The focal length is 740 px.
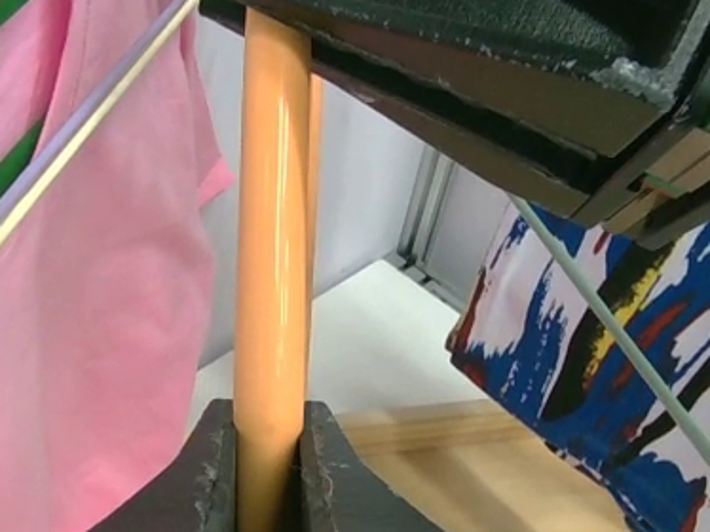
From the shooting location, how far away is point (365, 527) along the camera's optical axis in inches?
3.21

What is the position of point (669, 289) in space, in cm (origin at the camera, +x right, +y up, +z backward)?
(15.3, -1.2, -38.0)

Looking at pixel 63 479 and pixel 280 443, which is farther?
pixel 63 479

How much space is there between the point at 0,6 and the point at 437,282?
64.3cm

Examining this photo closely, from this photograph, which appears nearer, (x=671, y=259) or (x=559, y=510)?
(x=671, y=259)

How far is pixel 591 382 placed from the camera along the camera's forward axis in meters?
0.420

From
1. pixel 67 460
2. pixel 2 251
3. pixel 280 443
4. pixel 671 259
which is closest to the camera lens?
pixel 280 443

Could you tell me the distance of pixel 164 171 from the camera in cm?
41.2

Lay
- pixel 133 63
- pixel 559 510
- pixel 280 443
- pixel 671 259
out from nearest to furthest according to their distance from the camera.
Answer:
1. pixel 280 443
2. pixel 133 63
3. pixel 671 259
4. pixel 559 510

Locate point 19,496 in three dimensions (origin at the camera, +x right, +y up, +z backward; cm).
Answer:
(-16.5, -11.3, -33.8)

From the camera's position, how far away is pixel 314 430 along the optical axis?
0.392 feet

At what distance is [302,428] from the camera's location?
4.77 inches

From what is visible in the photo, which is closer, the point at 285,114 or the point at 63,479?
the point at 285,114

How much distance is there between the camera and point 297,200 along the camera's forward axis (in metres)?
0.124

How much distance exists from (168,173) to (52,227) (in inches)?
3.96

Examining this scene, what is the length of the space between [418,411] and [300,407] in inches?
20.81

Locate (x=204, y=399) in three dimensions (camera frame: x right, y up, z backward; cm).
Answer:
(-14.0, -12.2, -65.8)

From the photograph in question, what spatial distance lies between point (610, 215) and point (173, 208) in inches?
12.58

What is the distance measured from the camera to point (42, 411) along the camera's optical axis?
37.0cm

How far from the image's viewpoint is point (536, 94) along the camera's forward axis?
0.119 metres

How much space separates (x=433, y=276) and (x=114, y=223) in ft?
1.701

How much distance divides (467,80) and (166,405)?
1.350 feet

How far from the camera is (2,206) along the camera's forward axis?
24.8 centimetres
